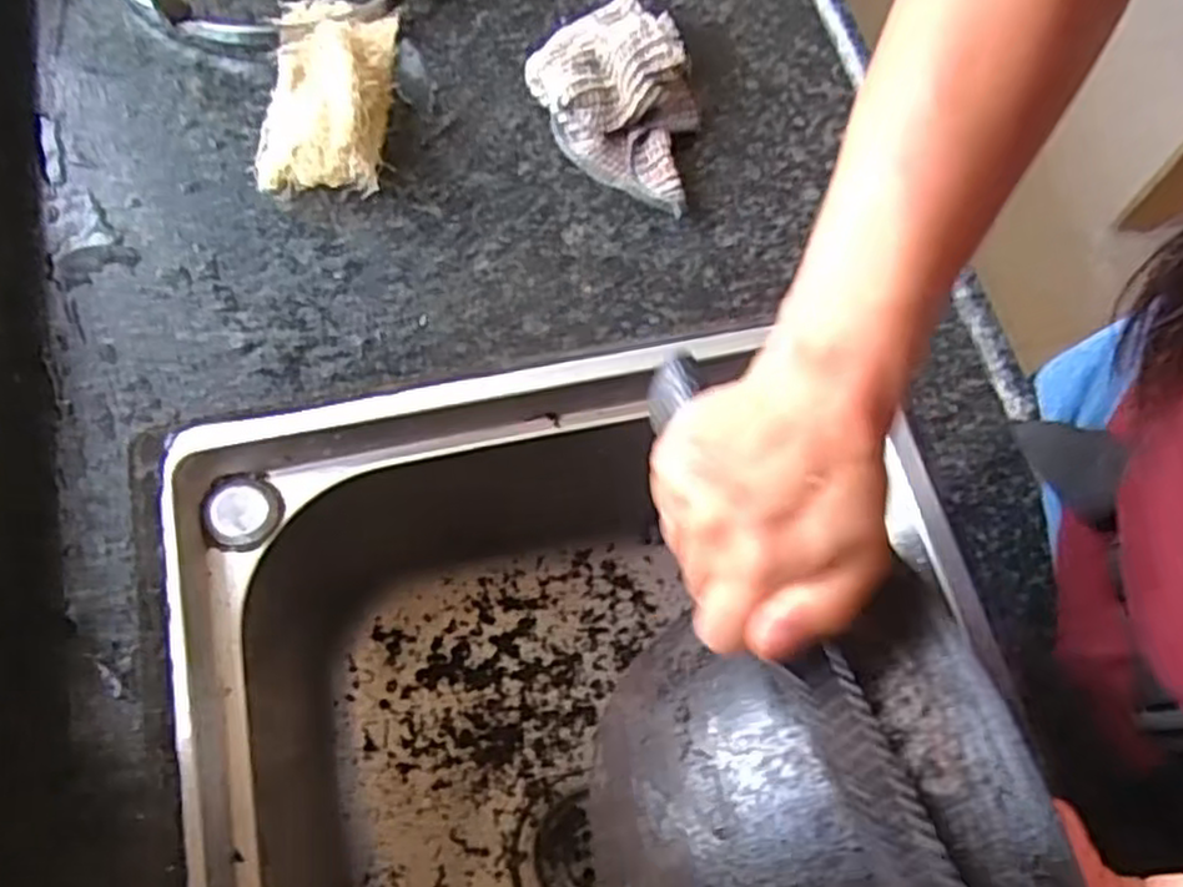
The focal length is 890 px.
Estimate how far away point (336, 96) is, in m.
0.502
